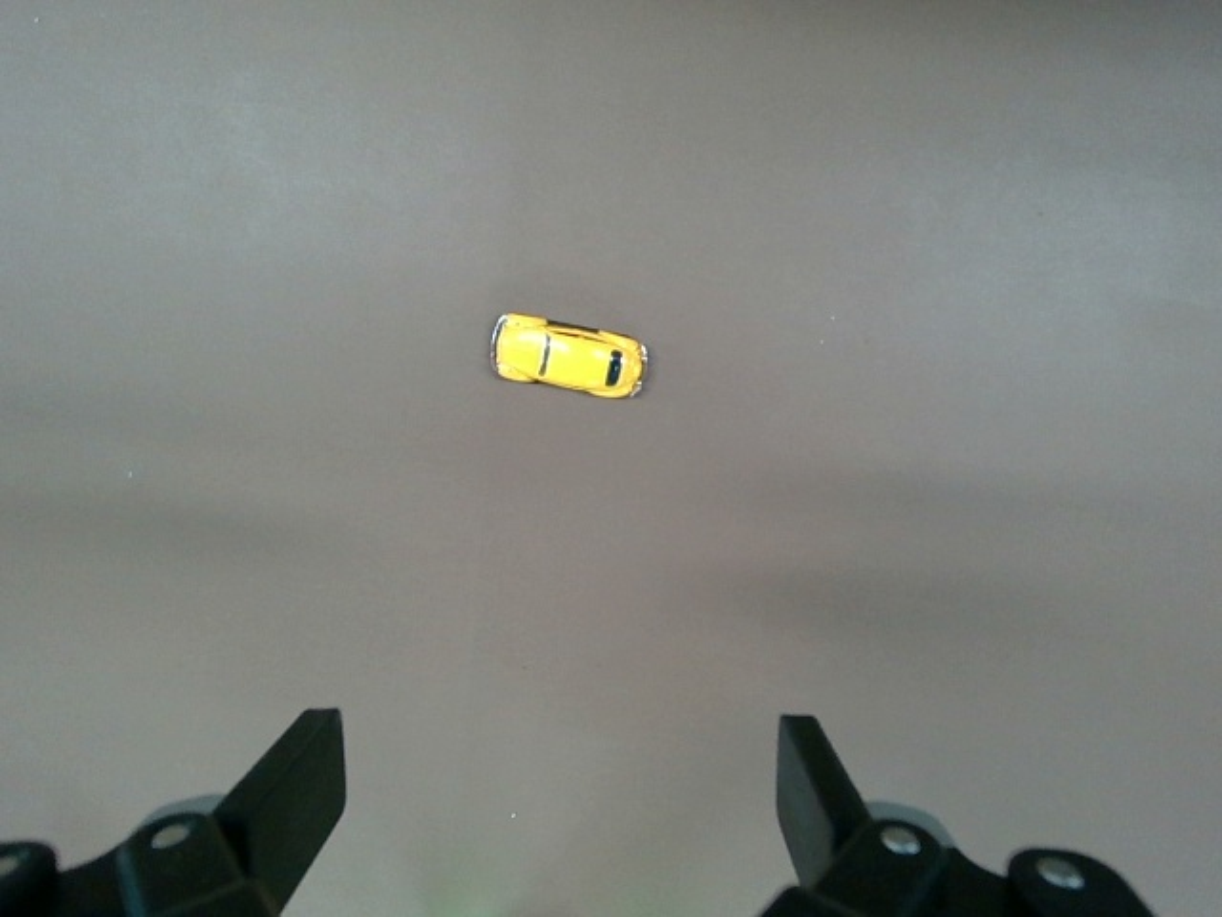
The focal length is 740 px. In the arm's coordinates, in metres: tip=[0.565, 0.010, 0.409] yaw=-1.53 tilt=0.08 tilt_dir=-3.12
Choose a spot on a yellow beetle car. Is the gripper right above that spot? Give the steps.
Yellow beetle car: pixel (592, 362)
Going straight down, the gripper lands at: (596, 433)
Offset right in the image ~ -0.001 m
Offset up in the image ~ 0.056 m
Image right, in the arm's axes = (cos(yaw), sin(yaw)) = (cos(-1.53), sin(-1.53)) = (0.041, -0.999)
Image up, in the arm's axes = (-sin(yaw), cos(yaw)) = (0.999, 0.041)
Move = offset right * image right + offset up * image up = -0.001 * (0.041, -0.999) + 0.056 * (0.999, 0.041) = (0.056, 0.003) m
Goal = tip + move = (0.565, 0.010) + (0.056, 0.003) = (0.621, 0.013) m
Distance to move = sqrt(0.056**2 + 0.003**2) = 0.056 m
Lined up (within 0.02 m)? 0.056 >= 0.02, so no
